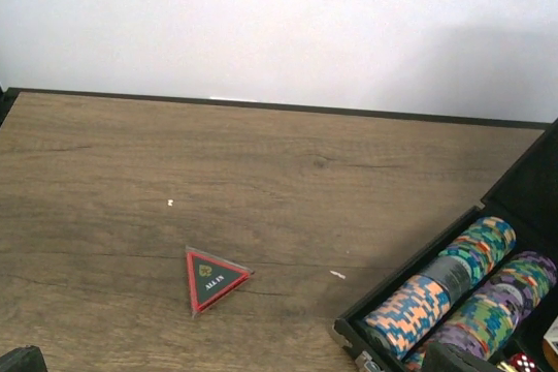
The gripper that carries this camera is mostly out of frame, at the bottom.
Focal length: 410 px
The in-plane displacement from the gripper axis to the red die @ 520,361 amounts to 23.7cm right and 17.0cm down.
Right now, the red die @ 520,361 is 34.2cm from the gripper tips.
